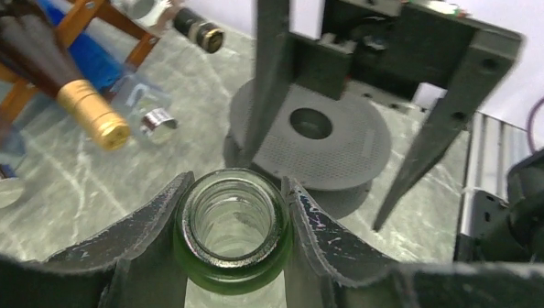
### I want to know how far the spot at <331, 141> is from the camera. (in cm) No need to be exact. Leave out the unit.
46

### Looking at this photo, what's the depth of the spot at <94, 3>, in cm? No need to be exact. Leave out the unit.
40

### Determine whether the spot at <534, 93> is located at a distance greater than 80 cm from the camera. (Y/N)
N.

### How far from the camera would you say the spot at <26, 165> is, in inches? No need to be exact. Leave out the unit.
17

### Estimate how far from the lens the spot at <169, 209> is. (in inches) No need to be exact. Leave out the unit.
4

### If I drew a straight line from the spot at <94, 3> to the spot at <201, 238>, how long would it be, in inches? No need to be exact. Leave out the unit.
15

